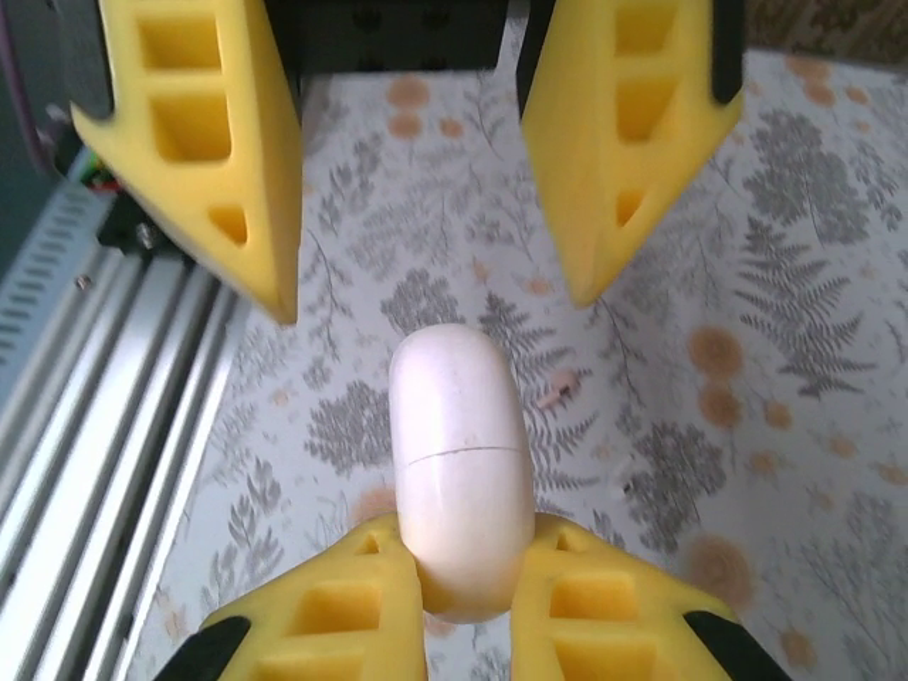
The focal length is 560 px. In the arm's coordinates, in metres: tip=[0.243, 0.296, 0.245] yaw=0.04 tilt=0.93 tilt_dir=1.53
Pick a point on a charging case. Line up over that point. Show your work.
Charging case: at (457, 454)
Going straight down, the gripper lands at: (465, 551)
Gap right in the image ≈ -0.004 m
Gap up in the image ≈ 0.010 m
Image right, in the arm's axes = (cos(yaw), sin(yaw)) = (cos(0.04), sin(0.04)) = (0.999, 0.040)
Image up, in the arm's axes = (-sin(yaw), cos(yaw)) = (-0.040, 0.999)
Move = gap right * image right + gap up * image up = -0.004 * (0.999, 0.040) + 0.010 * (-0.040, 0.999) = (-0.004, 0.010) m
Target = tip + move = (0.243, 0.296) + (-0.004, 0.010) = (0.239, 0.306) m
Length of the move = sqrt((-0.004)^2 + 0.010^2) = 0.011 m
Lined up already (within 0.02 m)? 0.011 < 0.02, so yes
